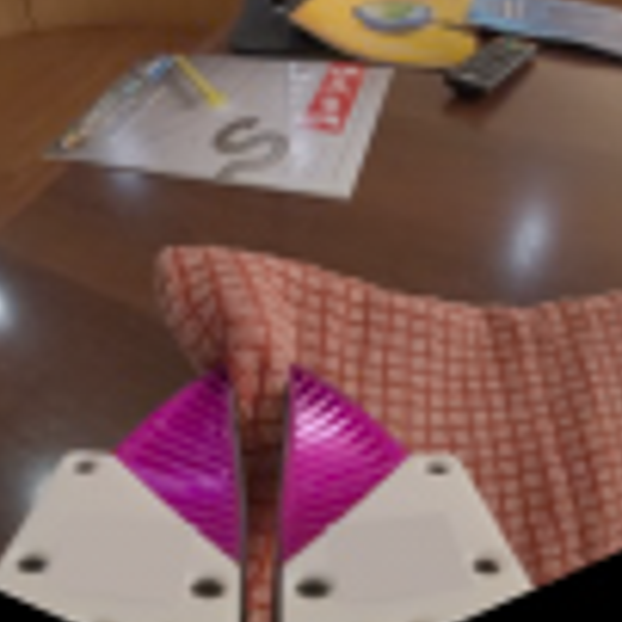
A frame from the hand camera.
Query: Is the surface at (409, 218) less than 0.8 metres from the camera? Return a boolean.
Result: true
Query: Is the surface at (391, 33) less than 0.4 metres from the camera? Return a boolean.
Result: false
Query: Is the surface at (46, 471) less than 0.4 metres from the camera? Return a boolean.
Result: true
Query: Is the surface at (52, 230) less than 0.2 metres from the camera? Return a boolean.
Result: false
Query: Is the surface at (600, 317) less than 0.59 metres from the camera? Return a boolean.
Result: true
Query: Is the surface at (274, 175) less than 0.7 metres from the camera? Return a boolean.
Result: true
